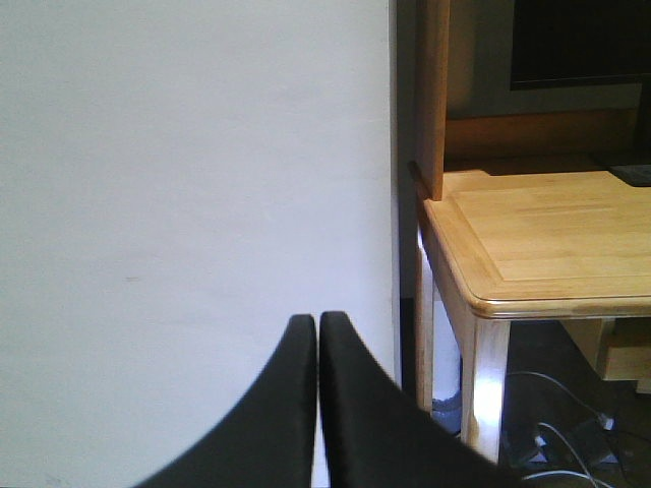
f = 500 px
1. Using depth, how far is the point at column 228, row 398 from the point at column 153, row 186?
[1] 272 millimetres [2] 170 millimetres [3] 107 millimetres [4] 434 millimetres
[4] 434 millimetres
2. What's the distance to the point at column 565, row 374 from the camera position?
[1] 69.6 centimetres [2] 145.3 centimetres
[2] 145.3 centimetres
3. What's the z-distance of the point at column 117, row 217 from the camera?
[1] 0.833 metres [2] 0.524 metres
[1] 0.833 metres
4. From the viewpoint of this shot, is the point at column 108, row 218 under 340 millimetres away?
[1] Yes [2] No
[2] No
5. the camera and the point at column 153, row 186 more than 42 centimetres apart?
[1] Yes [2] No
[1] Yes
